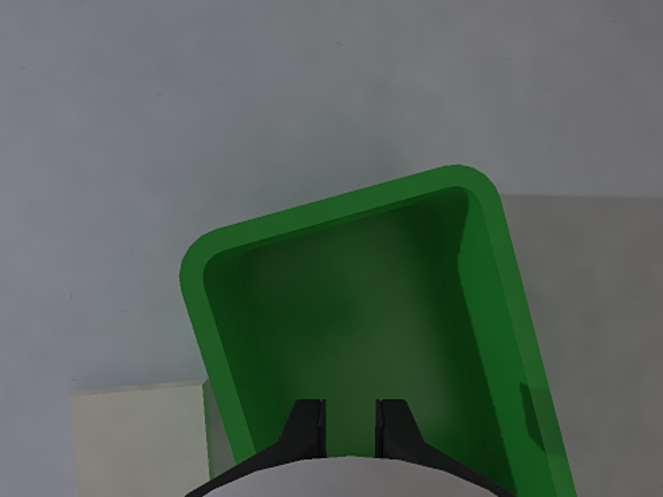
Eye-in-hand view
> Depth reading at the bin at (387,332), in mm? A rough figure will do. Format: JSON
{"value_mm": 232}
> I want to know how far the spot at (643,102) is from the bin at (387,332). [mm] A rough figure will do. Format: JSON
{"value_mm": 193}
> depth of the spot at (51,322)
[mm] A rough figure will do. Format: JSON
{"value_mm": 227}
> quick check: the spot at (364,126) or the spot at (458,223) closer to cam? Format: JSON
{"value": "spot at (458,223)"}
